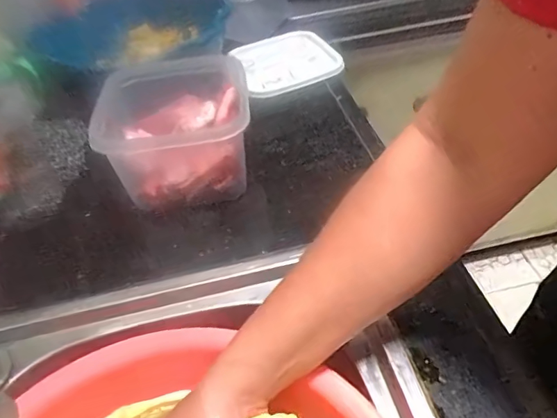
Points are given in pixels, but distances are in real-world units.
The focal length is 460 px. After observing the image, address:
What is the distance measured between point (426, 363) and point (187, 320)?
0.205 m

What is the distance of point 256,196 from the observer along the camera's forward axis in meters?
0.514

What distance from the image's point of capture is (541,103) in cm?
26.8

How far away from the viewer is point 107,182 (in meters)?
0.531

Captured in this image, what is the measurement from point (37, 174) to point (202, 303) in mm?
228

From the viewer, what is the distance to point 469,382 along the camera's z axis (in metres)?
0.336

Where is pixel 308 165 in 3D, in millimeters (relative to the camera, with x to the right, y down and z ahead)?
(35, -50, 536)

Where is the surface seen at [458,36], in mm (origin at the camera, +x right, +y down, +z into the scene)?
(337, -324, 866)

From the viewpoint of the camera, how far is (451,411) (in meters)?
0.322

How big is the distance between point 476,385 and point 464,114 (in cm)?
19.4

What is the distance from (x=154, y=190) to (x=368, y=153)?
24.8 centimetres

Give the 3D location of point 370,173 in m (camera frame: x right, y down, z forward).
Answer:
(0.063, -0.024, 0.317)

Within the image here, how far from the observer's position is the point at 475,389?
1.092 ft

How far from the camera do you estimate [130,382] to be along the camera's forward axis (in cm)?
37.2

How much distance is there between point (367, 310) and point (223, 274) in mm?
158

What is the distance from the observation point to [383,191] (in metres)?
0.305

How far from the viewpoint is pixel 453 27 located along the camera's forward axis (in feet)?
2.777

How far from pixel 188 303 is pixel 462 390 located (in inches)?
9.32

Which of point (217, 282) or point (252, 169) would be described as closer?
point (217, 282)

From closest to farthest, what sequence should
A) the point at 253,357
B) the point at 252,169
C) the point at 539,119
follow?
1. the point at 539,119
2. the point at 253,357
3. the point at 252,169

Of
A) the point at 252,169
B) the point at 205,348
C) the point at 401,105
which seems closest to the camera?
the point at 205,348

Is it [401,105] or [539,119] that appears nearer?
[539,119]

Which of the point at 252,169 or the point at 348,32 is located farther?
the point at 348,32
